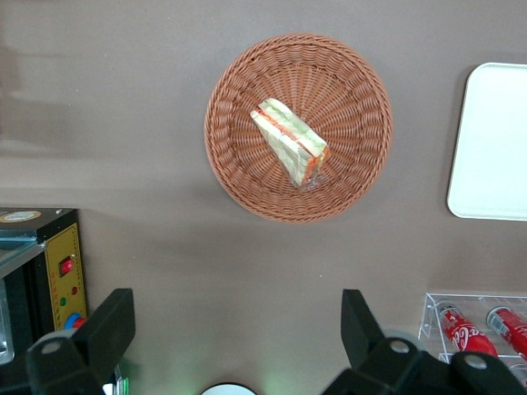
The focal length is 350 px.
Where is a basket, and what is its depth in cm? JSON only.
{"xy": [355, 77], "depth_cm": 55.1}
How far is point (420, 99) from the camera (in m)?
0.590
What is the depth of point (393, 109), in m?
0.593
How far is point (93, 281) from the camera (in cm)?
66.1
